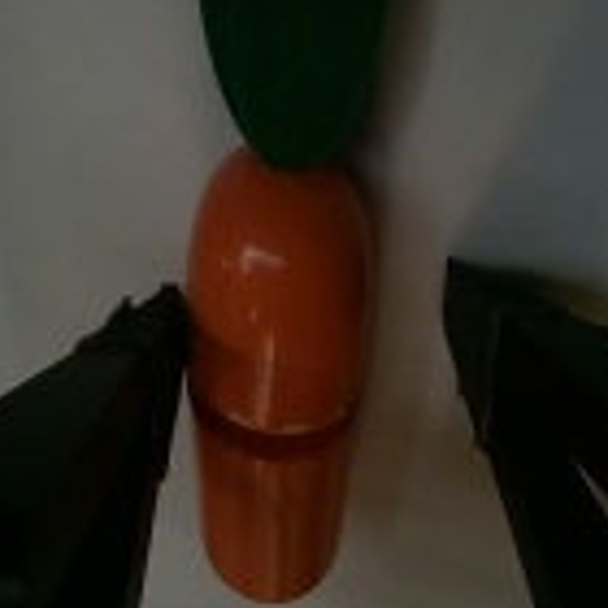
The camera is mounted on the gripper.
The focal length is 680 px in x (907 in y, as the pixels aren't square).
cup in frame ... NO
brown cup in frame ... NO
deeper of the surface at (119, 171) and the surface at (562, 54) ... The surface at (119, 171)
